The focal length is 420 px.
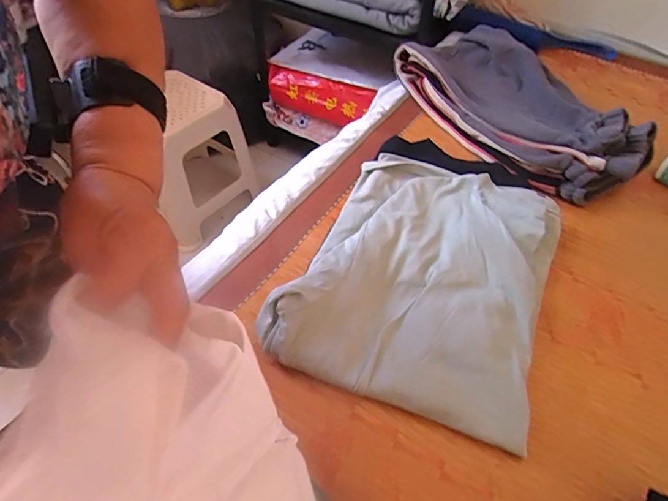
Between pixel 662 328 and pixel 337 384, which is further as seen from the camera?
pixel 662 328

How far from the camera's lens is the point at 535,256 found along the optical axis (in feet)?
1.66

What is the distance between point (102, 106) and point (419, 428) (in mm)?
379

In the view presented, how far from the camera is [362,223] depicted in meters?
0.53

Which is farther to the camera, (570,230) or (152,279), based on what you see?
(570,230)

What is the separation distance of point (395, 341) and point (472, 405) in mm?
97

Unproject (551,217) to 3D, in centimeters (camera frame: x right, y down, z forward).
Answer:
(28.2, -4.2, 53.2)

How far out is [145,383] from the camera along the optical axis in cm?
23.6

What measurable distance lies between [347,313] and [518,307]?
188mm

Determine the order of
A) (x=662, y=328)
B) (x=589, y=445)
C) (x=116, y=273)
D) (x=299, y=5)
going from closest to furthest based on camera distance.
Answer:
(x=116, y=273) < (x=589, y=445) < (x=662, y=328) < (x=299, y=5)

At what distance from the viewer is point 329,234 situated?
20.39 inches

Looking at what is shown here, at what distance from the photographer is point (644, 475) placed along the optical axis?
0.38m

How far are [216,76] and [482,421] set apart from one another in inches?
46.93

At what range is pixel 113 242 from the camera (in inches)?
10.18

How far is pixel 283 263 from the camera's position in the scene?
1.727 feet

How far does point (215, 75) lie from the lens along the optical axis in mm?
1257

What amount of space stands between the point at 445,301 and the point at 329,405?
165mm

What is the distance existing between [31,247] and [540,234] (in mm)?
545

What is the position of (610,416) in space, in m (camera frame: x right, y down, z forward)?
(0.280, 0.168, 0.412)

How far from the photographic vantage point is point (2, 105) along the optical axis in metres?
0.22

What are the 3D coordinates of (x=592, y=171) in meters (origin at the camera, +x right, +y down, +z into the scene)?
(0.354, -0.108, 0.560)

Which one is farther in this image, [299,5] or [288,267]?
[299,5]

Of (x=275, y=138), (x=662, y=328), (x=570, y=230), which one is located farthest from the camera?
(x=275, y=138)
